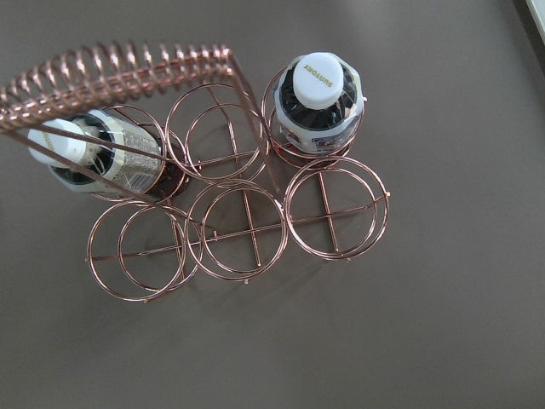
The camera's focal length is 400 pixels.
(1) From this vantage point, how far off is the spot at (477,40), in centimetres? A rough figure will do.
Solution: Approximately 44 centimetres
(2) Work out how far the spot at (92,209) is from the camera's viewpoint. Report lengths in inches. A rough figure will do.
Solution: Approximately 18 inches
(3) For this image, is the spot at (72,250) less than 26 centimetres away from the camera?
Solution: No
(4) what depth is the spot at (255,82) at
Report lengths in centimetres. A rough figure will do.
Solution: Approximately 46 centimetres
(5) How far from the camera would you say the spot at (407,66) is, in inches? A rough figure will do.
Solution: Approximately 18 inches
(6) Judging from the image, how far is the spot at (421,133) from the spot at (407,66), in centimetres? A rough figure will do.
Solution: Approximately 8 centimetres
